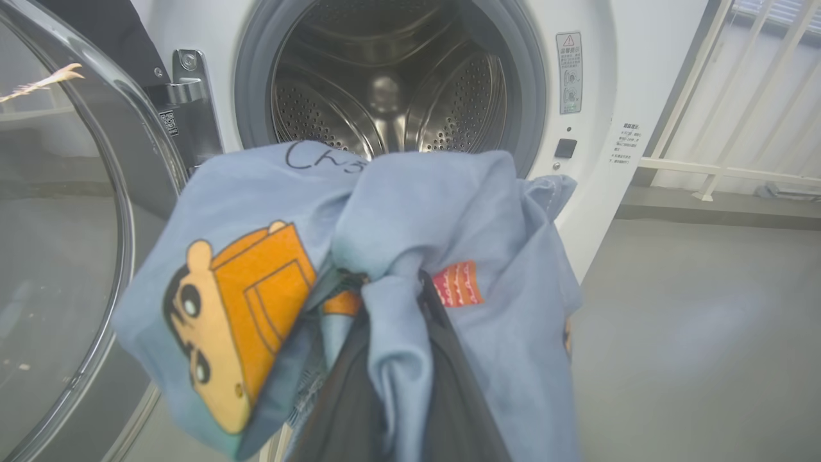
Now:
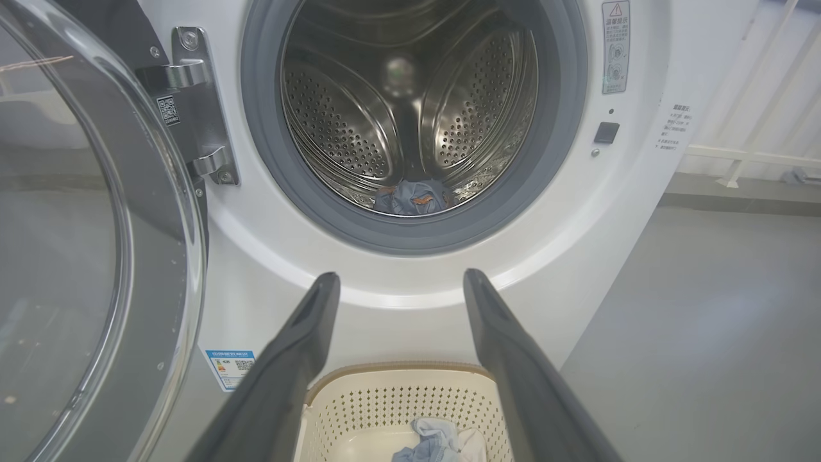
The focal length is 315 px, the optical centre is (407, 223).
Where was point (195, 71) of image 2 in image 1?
[193, 89]
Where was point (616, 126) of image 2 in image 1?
[573, 142]
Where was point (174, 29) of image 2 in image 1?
[175, 52]
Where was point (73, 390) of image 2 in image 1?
[73, 372]
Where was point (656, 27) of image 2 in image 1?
[605, 55]
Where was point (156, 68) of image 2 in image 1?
[159, 87]
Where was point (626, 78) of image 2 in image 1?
[581, 100]
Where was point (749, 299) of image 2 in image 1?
[721, 307]
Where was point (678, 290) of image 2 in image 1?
[652, 299]
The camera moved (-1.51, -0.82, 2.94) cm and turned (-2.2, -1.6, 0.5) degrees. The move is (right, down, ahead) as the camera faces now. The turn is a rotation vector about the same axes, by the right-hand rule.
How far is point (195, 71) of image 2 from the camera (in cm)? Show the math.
Same point in image 1: (193, 89)
Lens distortion: small
With the camera's turn undone = (193, 89) rotated by (2.2, 1.6, -0.5) degrees = (201, 79)
Parallax in y = 79 - 71 = 8 px, too small to triangulate
Estimated depth ≈ 23.9 cm
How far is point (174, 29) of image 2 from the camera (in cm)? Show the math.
Same point in image 1: (175, 52)
Lens distortion: too large to triangulate
Estimated depth ≈ 23.1 cm
